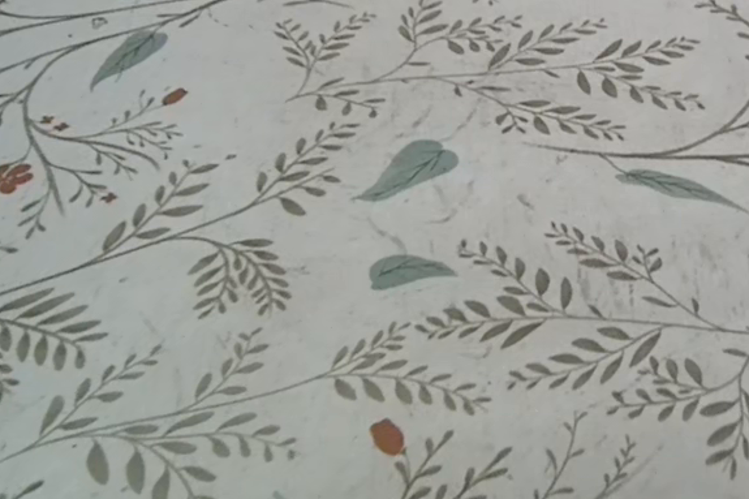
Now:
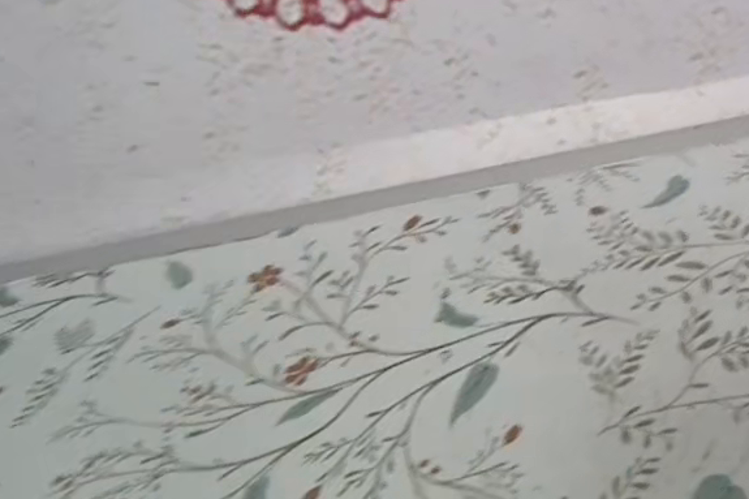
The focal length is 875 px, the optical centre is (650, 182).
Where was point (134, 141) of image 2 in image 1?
out of view
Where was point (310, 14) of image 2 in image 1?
out of view
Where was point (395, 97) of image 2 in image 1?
out of view
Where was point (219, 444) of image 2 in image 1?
out of view
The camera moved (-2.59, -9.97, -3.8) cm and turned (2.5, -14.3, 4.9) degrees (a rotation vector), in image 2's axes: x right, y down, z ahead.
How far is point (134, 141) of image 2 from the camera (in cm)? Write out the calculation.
Same point in image 1: out of view, so can't triangulate
Estimated depth ≈ 51.5 cm
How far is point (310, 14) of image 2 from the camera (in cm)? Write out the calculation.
Same point in image 1: out of view, so can't triangulate
Estimated depth ≈ 47.8 cm
